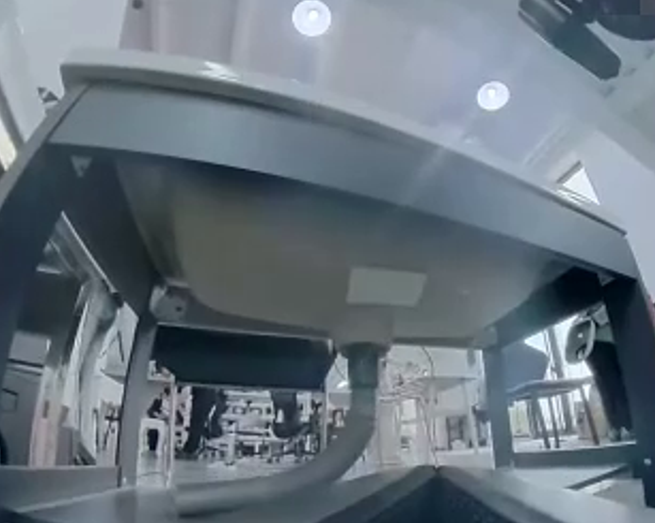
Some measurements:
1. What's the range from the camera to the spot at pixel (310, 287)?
34.9 cm
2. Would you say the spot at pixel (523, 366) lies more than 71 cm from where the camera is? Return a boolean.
true
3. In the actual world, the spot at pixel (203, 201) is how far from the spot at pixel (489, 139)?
599.1 cm
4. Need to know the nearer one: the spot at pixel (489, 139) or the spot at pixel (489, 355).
the spot at pixel (489, 355)
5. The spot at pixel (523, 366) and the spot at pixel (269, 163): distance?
189.6 cm
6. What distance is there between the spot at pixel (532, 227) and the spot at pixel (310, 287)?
24.2 cm
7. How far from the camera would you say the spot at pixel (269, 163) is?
24.8 cm
